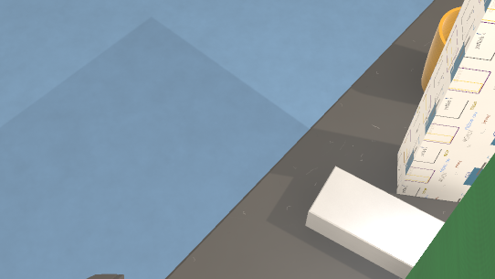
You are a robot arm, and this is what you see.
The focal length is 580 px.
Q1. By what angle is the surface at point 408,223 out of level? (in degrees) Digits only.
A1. 0

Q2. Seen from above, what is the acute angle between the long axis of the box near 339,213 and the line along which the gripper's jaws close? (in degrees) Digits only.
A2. 29

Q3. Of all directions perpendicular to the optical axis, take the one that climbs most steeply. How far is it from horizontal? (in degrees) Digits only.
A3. 31

